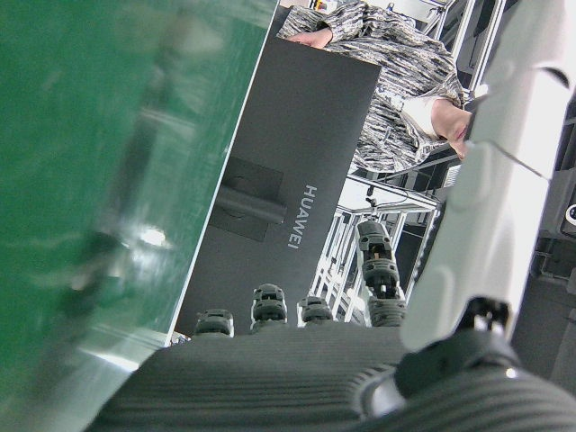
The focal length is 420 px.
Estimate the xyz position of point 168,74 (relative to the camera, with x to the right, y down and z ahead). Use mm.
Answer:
(-33, -40, 115)

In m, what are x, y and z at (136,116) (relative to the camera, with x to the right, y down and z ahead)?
(-0.037, -0.025, 0.101)

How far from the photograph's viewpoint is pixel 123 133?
97mm

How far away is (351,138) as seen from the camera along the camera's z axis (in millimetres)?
658

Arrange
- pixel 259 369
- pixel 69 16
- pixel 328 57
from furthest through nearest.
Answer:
1. pixel 328 57
2. pixel 259 369
3. pixel 69 16

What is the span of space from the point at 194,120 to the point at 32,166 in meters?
0.103

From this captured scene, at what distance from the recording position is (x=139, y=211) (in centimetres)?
12.9

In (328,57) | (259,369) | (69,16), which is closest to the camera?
(69,16)

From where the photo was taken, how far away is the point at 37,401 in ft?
0.312

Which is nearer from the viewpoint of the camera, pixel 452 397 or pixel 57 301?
pixel 452 397

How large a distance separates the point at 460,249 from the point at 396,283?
0.131 m

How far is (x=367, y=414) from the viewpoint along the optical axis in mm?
74

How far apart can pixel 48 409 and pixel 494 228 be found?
0.360ft

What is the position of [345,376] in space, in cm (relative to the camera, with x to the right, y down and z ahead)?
(1.1, 3.1, 8.2)

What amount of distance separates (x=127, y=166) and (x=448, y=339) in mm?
83

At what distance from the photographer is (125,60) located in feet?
0.280

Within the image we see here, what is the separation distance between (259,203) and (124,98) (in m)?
0.540

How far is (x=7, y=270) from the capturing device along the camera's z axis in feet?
0.224

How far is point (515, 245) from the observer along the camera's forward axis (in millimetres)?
71

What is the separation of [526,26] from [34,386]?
0.125 metres

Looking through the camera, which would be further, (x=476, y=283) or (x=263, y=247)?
(x=263, y=247)

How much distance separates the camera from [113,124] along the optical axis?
9.0 centimetres
